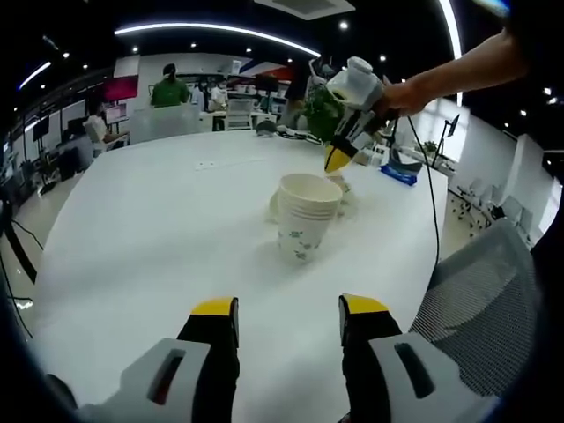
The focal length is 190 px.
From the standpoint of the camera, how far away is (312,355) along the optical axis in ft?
0.469

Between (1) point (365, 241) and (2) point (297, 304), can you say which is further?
(1) point (365, 241)

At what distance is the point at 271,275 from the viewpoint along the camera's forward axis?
0.748ft

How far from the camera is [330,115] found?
68.6 cm

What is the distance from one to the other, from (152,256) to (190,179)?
0.877 feet

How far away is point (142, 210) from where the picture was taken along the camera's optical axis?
29.0cm

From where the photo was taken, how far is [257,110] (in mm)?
3764

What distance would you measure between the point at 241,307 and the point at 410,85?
0.406 meters

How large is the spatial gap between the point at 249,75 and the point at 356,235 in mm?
6210

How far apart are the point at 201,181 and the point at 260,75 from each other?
430.2 centimetres

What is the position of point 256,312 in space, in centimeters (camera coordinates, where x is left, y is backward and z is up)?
(3.2, -18.0, -11.0)

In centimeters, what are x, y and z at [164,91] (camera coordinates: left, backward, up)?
(144.6, -150.4, 142.6)

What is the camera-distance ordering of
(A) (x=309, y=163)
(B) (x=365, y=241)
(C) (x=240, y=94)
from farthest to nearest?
1. (C) (x=240, y=94)
2. (A) (x=309, y=163)
3. (B) (x=365, y=241)

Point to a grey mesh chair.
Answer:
(493, 308)

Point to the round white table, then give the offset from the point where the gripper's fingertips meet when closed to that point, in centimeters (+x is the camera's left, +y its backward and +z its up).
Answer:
(159,229), offset (21.0, -13.3, 2.0)

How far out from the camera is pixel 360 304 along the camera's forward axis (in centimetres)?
8.7

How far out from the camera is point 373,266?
260 millimetres

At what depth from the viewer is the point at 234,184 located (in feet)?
1.414

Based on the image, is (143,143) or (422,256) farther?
(143,143)
